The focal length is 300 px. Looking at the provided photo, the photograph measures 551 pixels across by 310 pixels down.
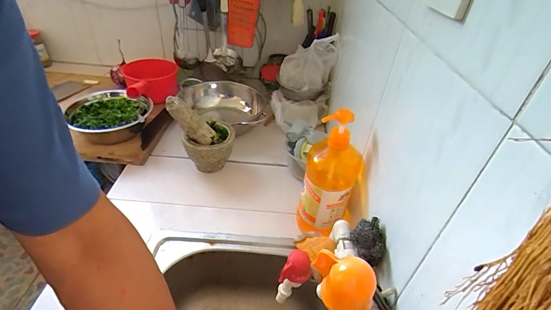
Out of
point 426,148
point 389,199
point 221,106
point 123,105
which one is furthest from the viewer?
point 221,106

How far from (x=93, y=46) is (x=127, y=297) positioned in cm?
108.3

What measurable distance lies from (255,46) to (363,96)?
40.0 cm

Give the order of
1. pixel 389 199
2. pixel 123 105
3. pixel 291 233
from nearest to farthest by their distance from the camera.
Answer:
pixel 389 199 → pixel 291 233 → pixel 123 105

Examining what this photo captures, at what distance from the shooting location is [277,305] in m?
0.634

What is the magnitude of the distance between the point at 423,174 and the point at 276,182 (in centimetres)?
43.7

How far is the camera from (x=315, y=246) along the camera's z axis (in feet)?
1.646

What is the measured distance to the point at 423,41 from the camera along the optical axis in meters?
0.354

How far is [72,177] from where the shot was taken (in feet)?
0.828

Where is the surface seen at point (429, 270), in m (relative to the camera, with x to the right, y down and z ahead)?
(0.159, 0.119, 0.312)

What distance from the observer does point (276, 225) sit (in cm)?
65.0

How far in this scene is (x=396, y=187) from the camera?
419mm

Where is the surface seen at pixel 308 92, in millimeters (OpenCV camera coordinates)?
(95, -183, 881)

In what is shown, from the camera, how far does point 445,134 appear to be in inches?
12.21

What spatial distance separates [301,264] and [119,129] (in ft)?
1.899

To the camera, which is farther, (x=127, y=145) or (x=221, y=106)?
(x=221, y=106)

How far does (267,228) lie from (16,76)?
51.2 centimetres

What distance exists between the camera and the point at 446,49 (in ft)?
0.983

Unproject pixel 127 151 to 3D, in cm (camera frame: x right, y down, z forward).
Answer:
(-36.5, -0.8, 74.7)

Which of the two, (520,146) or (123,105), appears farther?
(123,105)

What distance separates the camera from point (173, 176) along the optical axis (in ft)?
2.422

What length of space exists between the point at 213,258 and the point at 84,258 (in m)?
0.335

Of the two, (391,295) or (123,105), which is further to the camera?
(123,105)
